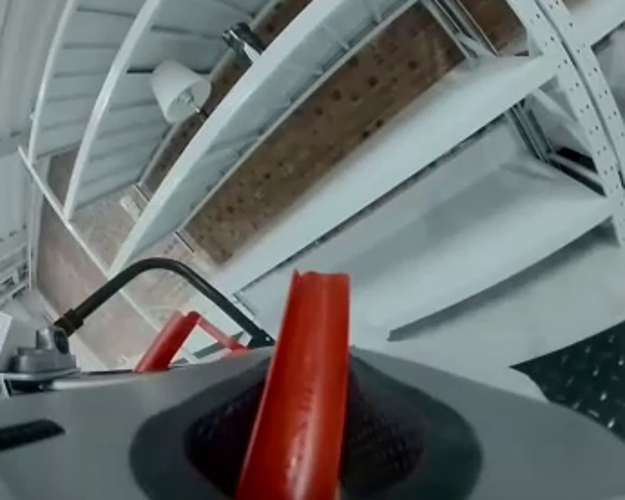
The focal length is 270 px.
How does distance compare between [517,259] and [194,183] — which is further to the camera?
[194,183]

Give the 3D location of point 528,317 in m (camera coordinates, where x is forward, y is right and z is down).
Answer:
(0.707, 0.651, 0.224)

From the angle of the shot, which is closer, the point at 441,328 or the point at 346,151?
the point at 441,328

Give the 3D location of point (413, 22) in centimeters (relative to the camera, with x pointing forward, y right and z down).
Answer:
(88.9, 44.0, -95.8)

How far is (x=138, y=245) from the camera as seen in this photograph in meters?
1.135

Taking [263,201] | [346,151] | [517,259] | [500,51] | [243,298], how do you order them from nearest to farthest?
[517,259] → [500,51] → [346,151] → [263,201] → [243,298]

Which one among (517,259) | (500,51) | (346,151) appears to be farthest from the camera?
(346,151)

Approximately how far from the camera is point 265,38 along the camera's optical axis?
1071mm

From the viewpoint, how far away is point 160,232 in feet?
4.380

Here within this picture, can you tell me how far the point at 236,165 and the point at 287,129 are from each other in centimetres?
35.0

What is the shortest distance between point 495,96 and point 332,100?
2.740 feet

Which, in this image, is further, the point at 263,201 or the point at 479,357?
the point at 263,201

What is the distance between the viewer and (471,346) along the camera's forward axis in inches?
31.40

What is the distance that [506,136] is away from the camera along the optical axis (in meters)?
0.982

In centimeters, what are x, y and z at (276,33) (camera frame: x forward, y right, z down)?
(104.6, -17.5, -101.4)

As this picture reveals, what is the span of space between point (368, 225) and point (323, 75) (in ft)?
2.527

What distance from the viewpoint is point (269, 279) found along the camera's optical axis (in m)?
1.780

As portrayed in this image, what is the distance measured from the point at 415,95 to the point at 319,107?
45.4 centimetres

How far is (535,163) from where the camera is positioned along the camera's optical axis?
849 mm

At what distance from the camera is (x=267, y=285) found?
71.14 inches

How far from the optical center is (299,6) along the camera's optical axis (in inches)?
37.61

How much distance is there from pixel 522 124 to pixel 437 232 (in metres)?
0.596

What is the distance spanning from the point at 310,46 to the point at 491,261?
0.866 m
